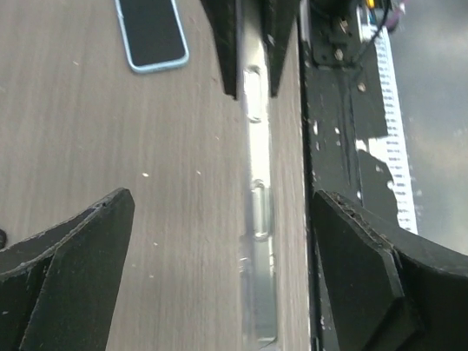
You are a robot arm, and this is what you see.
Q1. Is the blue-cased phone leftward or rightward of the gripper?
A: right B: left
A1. B

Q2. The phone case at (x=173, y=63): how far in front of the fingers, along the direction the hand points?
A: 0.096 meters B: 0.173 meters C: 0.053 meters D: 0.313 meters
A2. D

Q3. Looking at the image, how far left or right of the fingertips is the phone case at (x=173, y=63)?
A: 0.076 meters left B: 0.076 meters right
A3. A

